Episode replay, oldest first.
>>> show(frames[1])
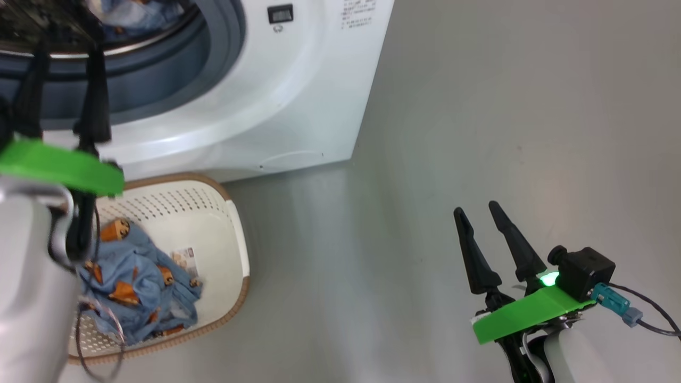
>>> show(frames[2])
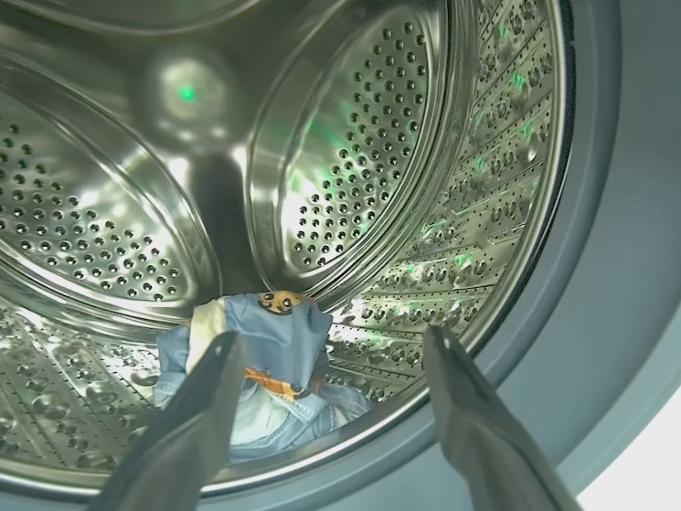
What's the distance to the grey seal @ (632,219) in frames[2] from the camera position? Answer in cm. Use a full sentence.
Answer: Along the camera's viewing axis, the grey seal @ (632,219) in frames[2] is 14.7 cm out.
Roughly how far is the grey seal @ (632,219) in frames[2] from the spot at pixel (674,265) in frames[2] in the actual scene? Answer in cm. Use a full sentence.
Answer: The actual distance between the grey seal @ (632,219) in frames[2] and the spot at pixel (674,265) in frames[2] is close to 2.0 cm.
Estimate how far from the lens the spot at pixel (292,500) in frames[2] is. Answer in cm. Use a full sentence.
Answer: In camera coordinates, the spot at pixel (292,500) in frames[2] has a depth of 22.7 cm.
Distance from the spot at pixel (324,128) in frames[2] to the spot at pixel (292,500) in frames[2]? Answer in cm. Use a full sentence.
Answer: The spot at pixel (324,128) in frames[2] lies at a distance from the spot at pixel (292,500) in frames[2] of about 30.7 cm.
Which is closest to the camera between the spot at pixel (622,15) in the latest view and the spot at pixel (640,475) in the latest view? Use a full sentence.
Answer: Looking at the spot at pixel (622,15) in the latest view and the spot at pixel (640,475) in the latest view, what sits nearer the lens is the spot at pixel (622,15) in the latest view.
